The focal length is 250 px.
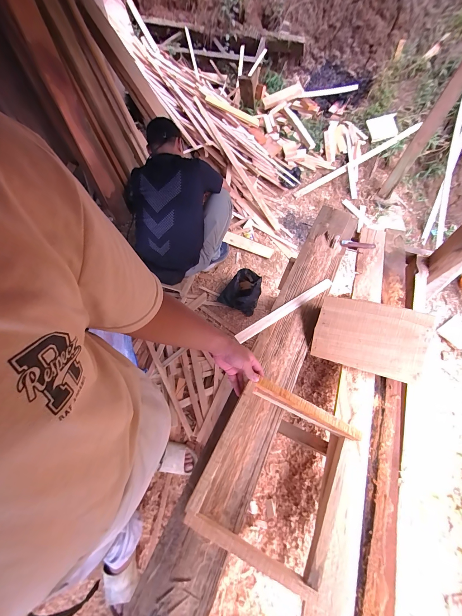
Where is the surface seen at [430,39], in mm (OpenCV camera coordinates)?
(1225, -1650, 1545)

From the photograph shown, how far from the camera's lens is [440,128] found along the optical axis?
5.536ft

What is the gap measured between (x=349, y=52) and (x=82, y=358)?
8.576ft

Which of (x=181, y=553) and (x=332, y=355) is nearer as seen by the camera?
(x=181, y=553)

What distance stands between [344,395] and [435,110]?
183.0 centimetres

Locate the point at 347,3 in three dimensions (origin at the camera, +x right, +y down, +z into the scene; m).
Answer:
(0.771, -2.014, 1.661)

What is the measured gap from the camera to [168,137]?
1274mm

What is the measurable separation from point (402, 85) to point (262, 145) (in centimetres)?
98.9

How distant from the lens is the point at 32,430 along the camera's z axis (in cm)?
18.2

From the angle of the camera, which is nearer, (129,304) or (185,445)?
(129,304)

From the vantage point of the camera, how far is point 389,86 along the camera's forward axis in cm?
173.8

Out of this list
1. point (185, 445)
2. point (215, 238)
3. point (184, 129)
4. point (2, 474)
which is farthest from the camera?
point (184, 129)

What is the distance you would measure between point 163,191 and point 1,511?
129.1 cm

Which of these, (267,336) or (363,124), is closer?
(267,336)

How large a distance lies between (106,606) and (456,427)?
207.5cm

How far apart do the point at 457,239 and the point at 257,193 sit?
1.401 m

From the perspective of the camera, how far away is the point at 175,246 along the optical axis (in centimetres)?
133.3

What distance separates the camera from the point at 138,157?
1.886 metres

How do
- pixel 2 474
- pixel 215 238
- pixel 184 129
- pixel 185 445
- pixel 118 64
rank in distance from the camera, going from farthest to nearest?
pixel 184 129, pixel 118 64, pixel 215 238, pixel 185 445, pixel 2 474

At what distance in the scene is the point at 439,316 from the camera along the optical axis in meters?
1.880

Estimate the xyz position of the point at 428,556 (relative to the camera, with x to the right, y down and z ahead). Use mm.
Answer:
(1131, 1419, 1448)

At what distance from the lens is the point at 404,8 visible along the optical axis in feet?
4.771

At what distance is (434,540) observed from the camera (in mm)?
1470
